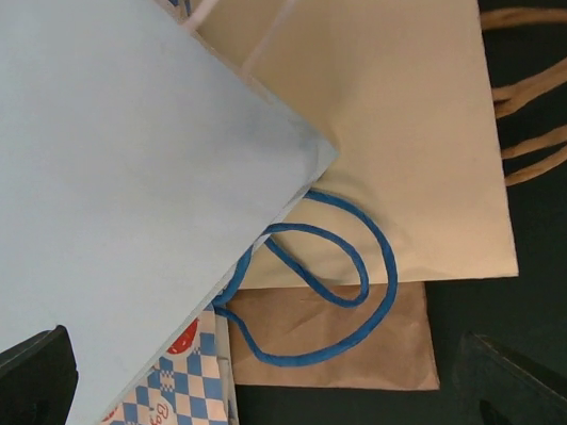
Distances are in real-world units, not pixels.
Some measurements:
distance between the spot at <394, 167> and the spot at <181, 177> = 8.9 centimeters
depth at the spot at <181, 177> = 16.7 centimeters
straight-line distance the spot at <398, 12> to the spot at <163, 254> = 14.3 centimeters
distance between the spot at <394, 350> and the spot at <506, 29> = 14.7 centimeters
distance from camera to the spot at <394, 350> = 18.8 centimeters
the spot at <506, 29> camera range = 18.1 centimeters
